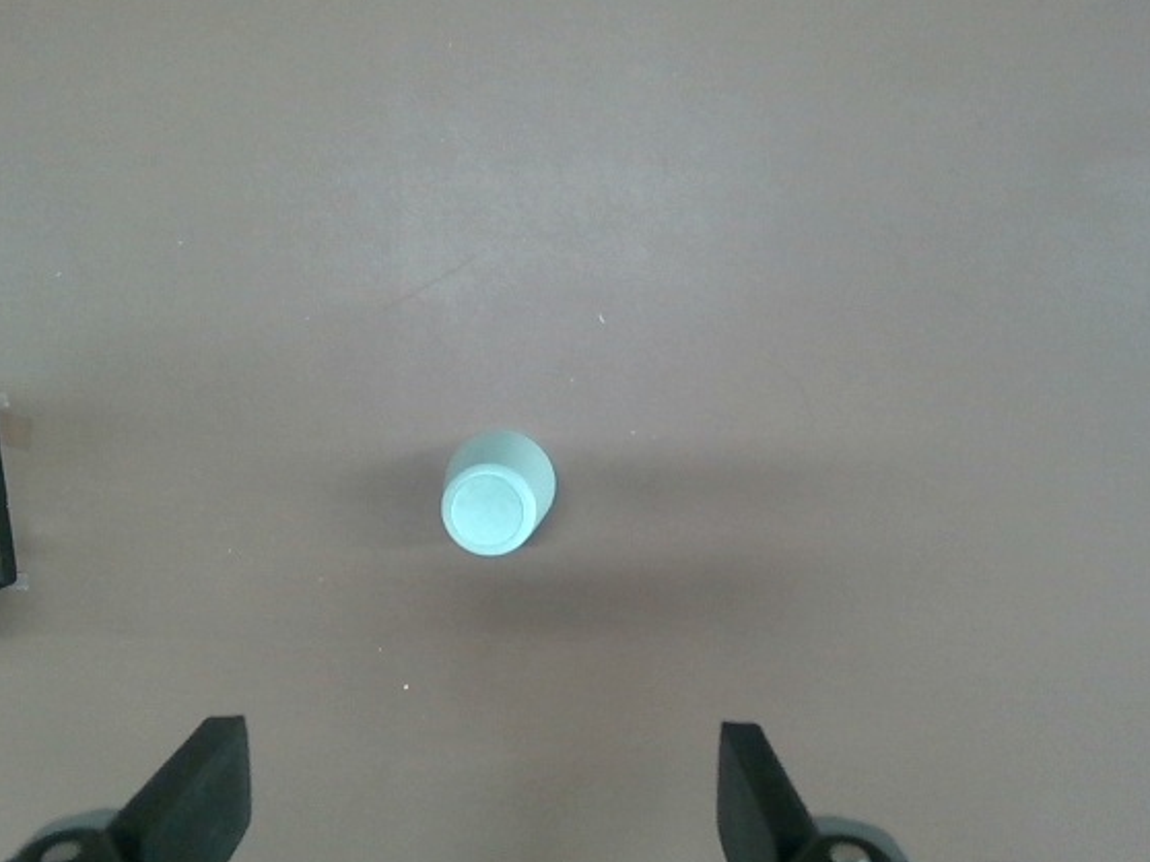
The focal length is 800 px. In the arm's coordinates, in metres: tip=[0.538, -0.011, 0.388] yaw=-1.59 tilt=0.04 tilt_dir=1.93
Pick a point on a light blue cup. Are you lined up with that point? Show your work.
Light blue cup: pixel (501, 483)
Spot straight below the gripper: (543, 469)
Offset right in the image ≈ -0.023 m
Offset up in the image ≈ 0.001 m
Image right, in the arm's axes = (cos(yaw), sin(yaw)) = (cos(-1.59), sin(-1.59)) = (-0.019, -1.000)
Image up, in the arm's axes = (-sin(yaw), cos(yaw)) = (1.000, -0.019)
Move = offset right × image right + offset up × image up = -0.023 × (-0.019, -1.000) + 0.001 × (1.000, -0.019) = (0.001, 0.023) m
New position = tip + move = (0.538, -0.011) + (0.001, 0.023) = (0.539, 0.012) m
Length of the move = √(0.001² + 0.023²) = 0.023 m
Lined up (within 0.02 m)? 0.023 ≥ 0.02, so no
